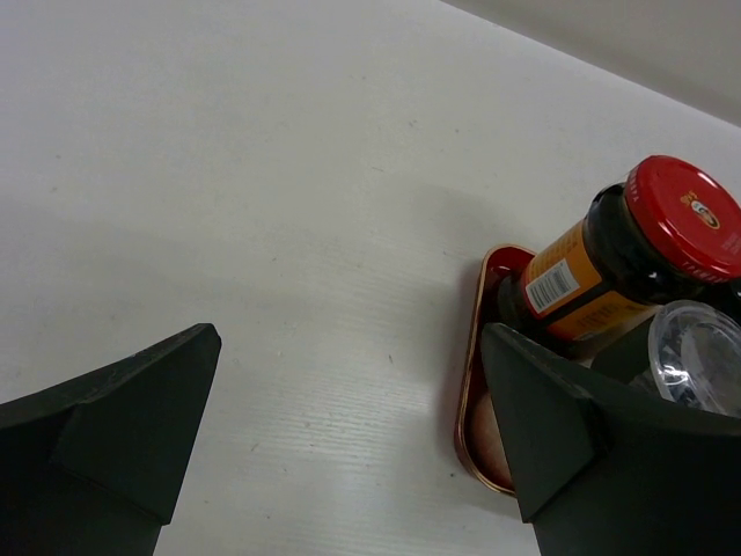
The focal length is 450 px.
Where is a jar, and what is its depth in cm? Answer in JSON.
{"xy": [657, 238], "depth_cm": 19.0}
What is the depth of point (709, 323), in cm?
17.0
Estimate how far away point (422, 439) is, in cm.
25.5
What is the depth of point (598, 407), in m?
0.079
